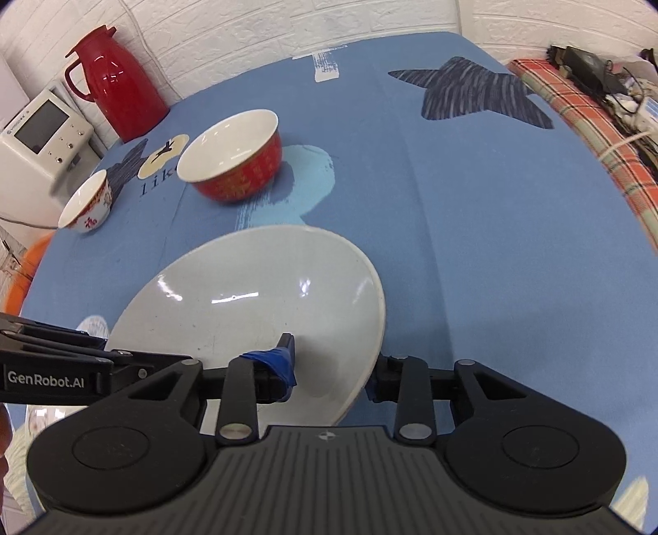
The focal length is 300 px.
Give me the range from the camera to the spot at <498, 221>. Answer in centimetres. 19.9
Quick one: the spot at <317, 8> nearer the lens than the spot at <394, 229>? no
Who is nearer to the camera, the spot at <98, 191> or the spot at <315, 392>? spot at <315, 392>
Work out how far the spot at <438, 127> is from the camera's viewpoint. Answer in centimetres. 27.5
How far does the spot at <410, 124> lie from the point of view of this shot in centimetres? 28.8
